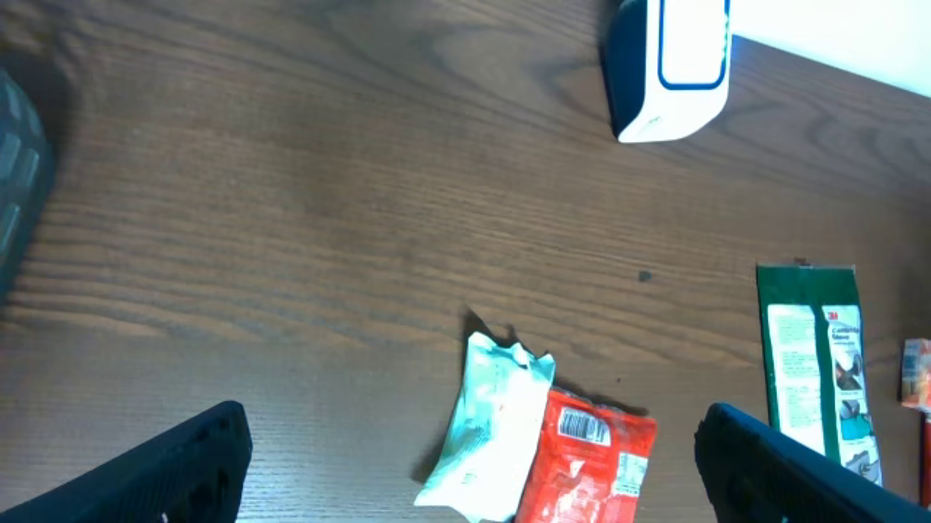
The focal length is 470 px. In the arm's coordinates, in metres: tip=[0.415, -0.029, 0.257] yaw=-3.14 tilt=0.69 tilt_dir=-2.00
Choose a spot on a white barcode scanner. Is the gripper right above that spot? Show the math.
White barcode scanner: pixel (666, 44)
Going straight down, the gripper lands at: (346, 361)
Error right in the picture ≈ 0.230 m
Error up in the picture ≈ 0.254 m
Picture right, in the arm's axes = (cos(yaw), sin(yaw)) = (cos(-3.14), sin(-3.14)) = (-1.000, -0.002)
Picture up, in the arm's axes = (-sin(yaw), cos(yaw)) = (0.002, -1.000)
Move = error right × picture right + error up × picture up = 0.230 × (-1.000, -0.002) + 0.254 × (0.002, -1.000) = (-0.229, -0.254) m
New position = tip + move = (0.415, -0.029) + (-0.229, -0.254) = (0.186, -0.283) m
Length of the move = √((-0.229)² + (-0.254)²) = 0.342 m
Lined up (within 0.02 m)? 0.342 ≥ 0.02, so no
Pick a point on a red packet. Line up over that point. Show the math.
Red packet: pixel (597, 438)
Going straight down, the gripper lands at: (346, 361)
Error right in the picture ≈ 0.189 m
Error up in the picture ≈ -0.057 m
Picture right, in the arm's axes = (cos(yaw), sin(yaw)) = (cos(-3.14), sin(-3.14)) = (-1.000, -0.002)
Picture up, in the arm's axes = (-sin(yaw), cos(yaw)) = (0.002, -1.000)
Move = error right × picture right + error up × picture up = 0.189 × (-1.000, -0.002) + (-0.057) × (0.002, -1.000) = (-0.189, 0.057) m
New position = tip + move = (0.415, -0.029) + (-0.189, 0.057) = (0.226, 0.028) m
Length of the move = √((-0.189)² + 0.057²) = 0.197 m
Lined up to begin with (within 0.02 m)? 0.197 ≥ 0.02, so no
